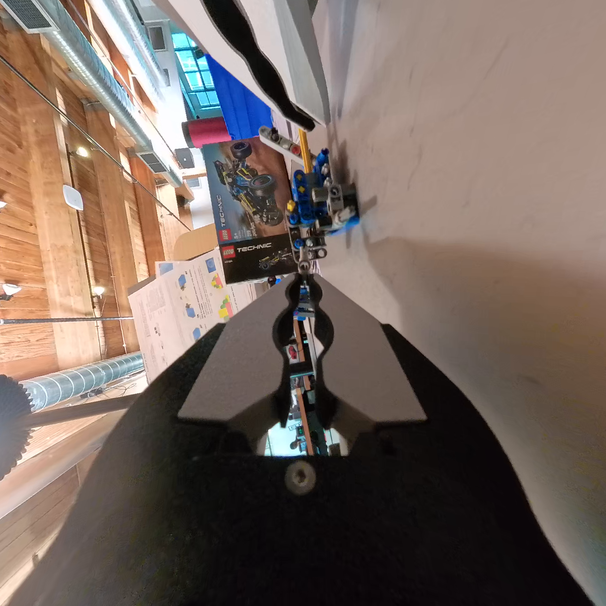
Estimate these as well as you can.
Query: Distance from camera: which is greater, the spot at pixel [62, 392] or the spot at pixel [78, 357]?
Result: The spot at pixel [78, 357]
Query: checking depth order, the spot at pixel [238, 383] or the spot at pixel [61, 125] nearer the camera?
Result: The spot at pixel [238, 383]
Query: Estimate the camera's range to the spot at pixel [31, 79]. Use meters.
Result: 3.06 metres
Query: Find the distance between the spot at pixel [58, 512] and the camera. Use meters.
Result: 2.68 metres
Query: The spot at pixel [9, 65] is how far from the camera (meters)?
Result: 2.38 metres
